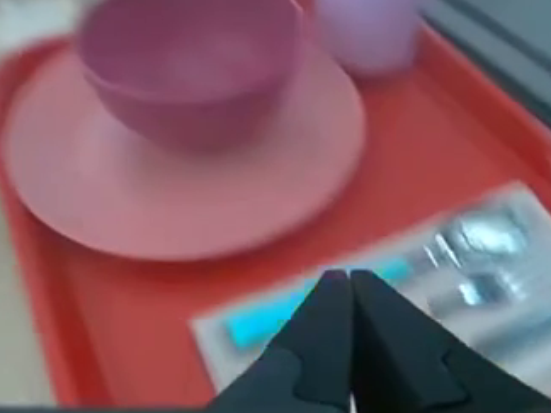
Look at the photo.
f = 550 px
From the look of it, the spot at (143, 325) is 314 millimeters from the camera.
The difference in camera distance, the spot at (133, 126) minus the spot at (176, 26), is -70 millimeters.
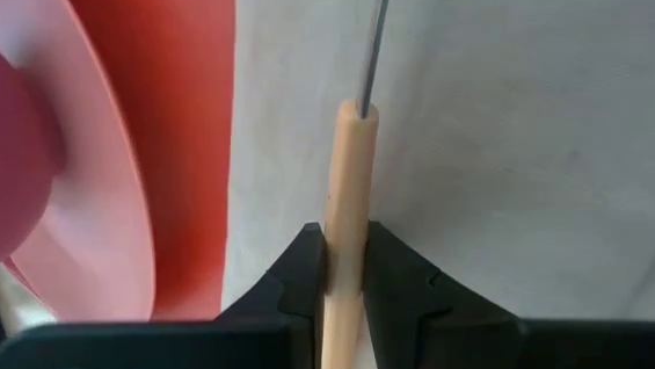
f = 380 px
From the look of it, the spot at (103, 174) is 189 millimeters from the camera.
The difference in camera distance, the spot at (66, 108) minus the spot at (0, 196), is 27 millimeters.
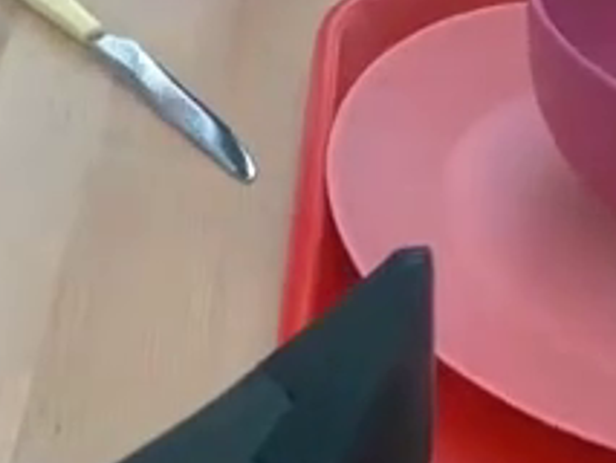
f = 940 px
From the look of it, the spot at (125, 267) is 319 millimeters from the camera.
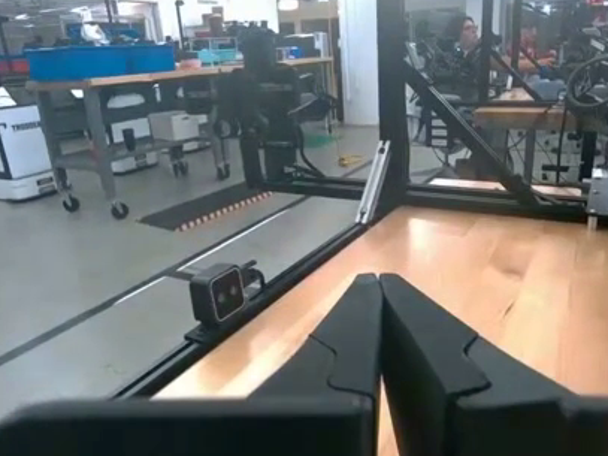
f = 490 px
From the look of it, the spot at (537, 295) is 488 millimeters from the camera.
